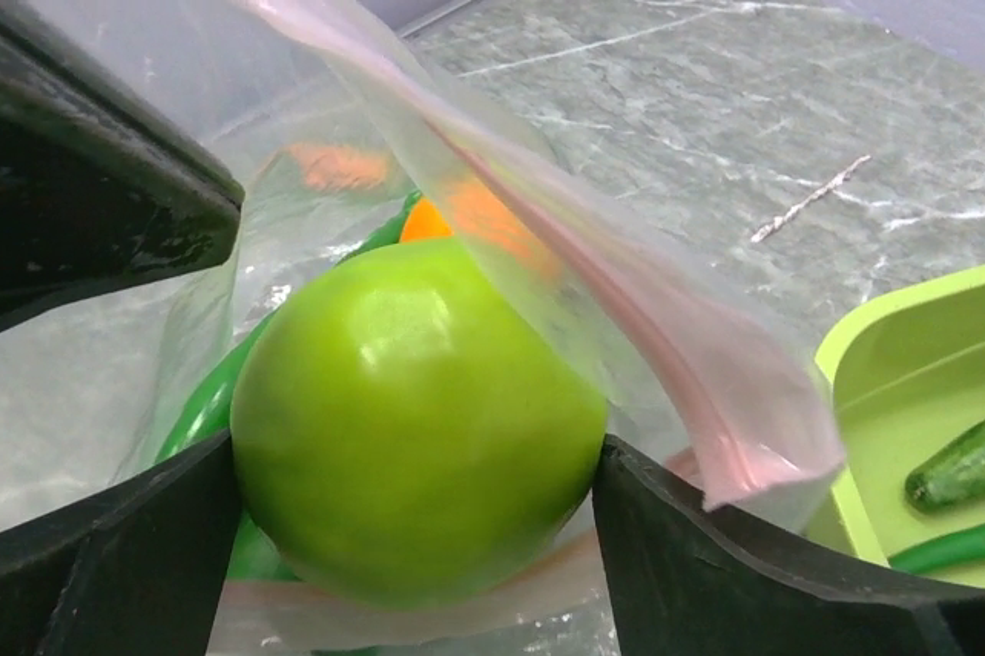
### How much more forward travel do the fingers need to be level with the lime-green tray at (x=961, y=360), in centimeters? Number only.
10.6

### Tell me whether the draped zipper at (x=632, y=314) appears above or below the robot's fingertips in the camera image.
above

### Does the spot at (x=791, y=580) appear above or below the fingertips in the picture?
below

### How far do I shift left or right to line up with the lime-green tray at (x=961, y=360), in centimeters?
right: 23.2

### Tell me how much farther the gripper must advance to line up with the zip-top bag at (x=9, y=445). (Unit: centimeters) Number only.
10.1

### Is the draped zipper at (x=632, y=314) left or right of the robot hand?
right

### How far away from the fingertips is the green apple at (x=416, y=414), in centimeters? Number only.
4.0

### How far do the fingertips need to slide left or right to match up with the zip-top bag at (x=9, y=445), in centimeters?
left: 21.3

